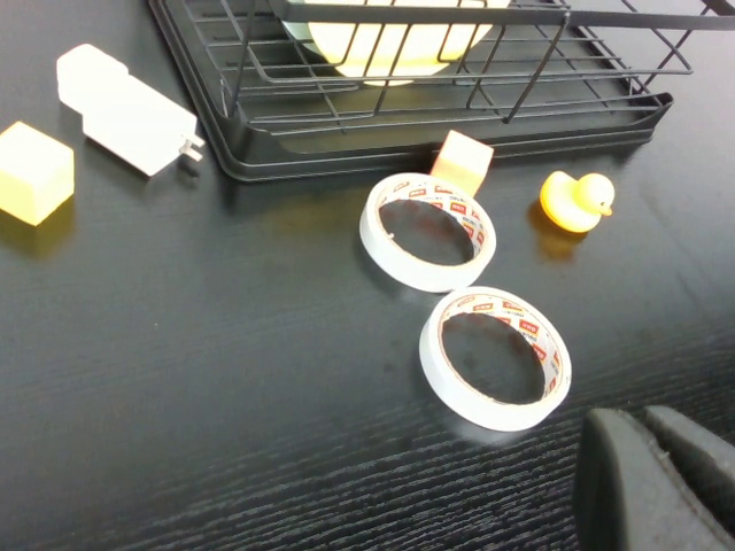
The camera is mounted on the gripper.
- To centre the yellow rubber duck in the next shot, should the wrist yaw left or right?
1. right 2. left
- 1
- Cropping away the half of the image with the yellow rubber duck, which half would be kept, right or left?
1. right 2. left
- 2
